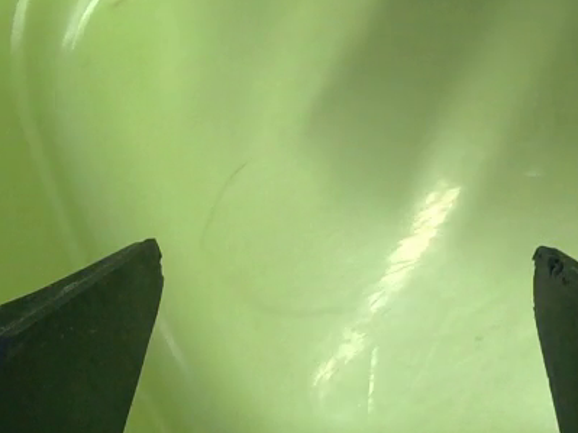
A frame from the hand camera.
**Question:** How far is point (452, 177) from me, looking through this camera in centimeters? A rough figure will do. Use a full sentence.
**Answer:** The camera sees point (452, 177) at a depth of 18 cm.

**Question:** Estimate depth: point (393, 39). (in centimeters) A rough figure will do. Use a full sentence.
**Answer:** Seen from the camera, point (393, 39) lies at a depth of 18 cm.

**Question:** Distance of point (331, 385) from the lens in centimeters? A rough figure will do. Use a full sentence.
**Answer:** Relative to the camera, point (331, 385) sits at a depth of 22 cm.

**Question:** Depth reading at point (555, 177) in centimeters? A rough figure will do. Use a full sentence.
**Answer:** Point (555, 177) sits 17 cm from the camera.

